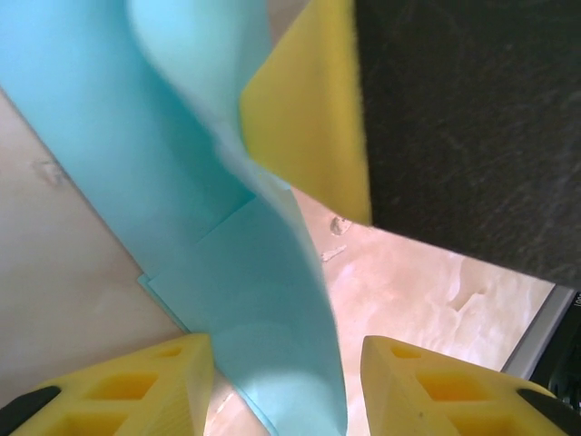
Tell me: the surface at (93,374) or the surface at (324,267), which is nearer the camera?
[1] the surface at (324,267)
[2] the surface at (93,374)
[2]
The surface at (324,267) is how far from the surface at (187,350)?
[1] 9 centimeters
[2] 5 centimeters
[3] 3 centimeters
[2]
Give me the range from the camera to the surface at (501,363).
[1] 12 centimeters
[2] 37 centimeters
[3] 7 centimeters
[4] 21 centimeters
[4]
Estimate the camera's range to the surface at (17,92).
[1] 10 centimeters
[2] 5 centimeters
[3] 7 centimeters
[4] 3 centimeters
[3]
